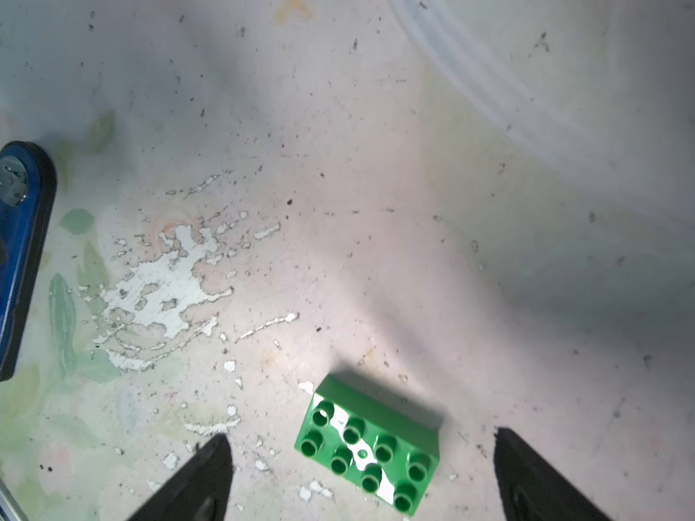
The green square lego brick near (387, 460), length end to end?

Around 6.2 centimetres

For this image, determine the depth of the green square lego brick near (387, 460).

Around 13.7 centimetres

